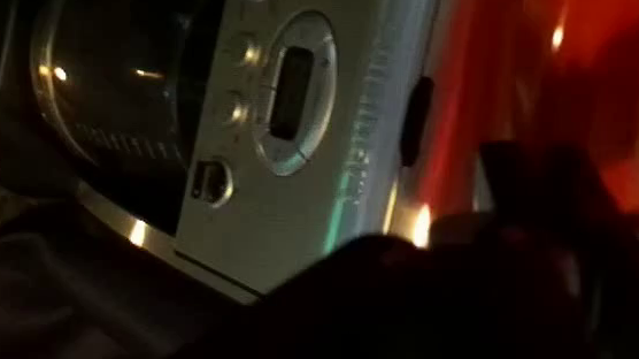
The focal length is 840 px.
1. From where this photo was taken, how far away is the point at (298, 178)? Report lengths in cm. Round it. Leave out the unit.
31
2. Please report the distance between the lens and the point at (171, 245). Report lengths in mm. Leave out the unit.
406
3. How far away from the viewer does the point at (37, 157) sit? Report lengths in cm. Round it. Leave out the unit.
50
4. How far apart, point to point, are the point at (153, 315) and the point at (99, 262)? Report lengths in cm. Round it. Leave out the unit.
5
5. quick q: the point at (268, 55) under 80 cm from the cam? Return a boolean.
true
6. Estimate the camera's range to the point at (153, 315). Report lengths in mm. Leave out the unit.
493
